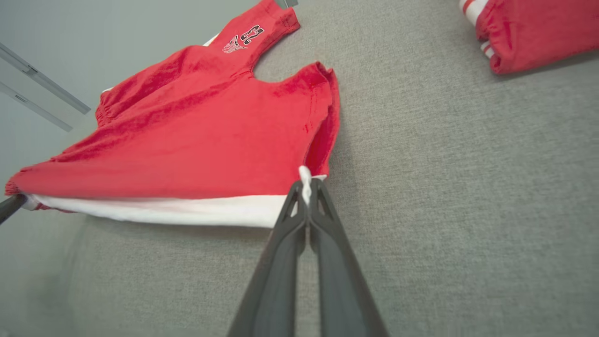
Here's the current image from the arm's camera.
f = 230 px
> Am I right that point [149, 106] is closer to the camera than point [295, 165], or not?
no
> Tell me how far it is between point [436, 243] and point [513, 219]. In millimeters, please. Just the number.
36
> Give me the direct distance from point [295, 165] to point [420, 165]. In millimeters, please. Just the number.
78
> Tell me how far into the scene point [420, 165] sits, measured from the camera. In millimeters, please. Just the number.
135
> What's the distance from my viewpoint to point [436, 243] in millimeters? Just the number.
115
